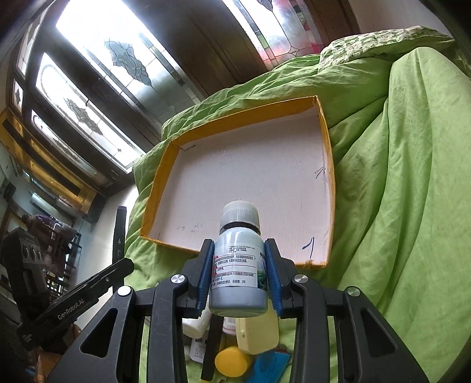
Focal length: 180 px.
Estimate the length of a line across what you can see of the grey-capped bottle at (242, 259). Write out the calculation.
True size ≈ 3.0 cm
Edge pixels: (213, 257), (265, 261)
Size in the image = √((265 - 213)² + (261 - 257)²) = 52 px
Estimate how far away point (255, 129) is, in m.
0.305
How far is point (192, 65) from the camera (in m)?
0.789
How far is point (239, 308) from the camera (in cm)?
7.7
